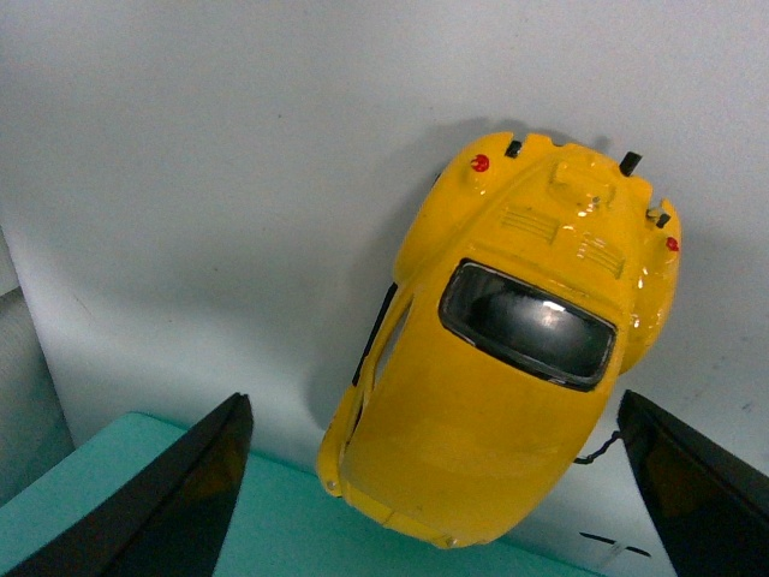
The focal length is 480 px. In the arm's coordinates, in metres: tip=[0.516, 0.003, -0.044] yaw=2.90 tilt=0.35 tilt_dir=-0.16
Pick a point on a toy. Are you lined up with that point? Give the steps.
Toy: pixel (535, 275)
Spot straight below the gripper: (426, 396)
Error right in the image ≈ 0.016 m
Error up in the image ≈ 0.035 m
Image right, in the arm's axes = (cos(yaw), sin(yaw)) = (cos(2.90), sin(2.90)) = (-0.971, 0.239)
Image up, in the arm's axes = (-sin(yaw), cos(yaw)) = (-0.239, -0.971)
Move = error right × image right + error up × image up = 0.016 × (-0.971, 0.239) + 0.035 × (-0.239, -0.971) = (-0.024, -0.030) m
Goal = tip + move = (0.516, 0.003) + (-0.024, -0.030) = (0.492, -0.027) m
Length of the move = √((-0.024)² + (-0.030)²) = 0.038 m
Lined up (within 0.02 m)? 0.038 ≥ 0.02, so no
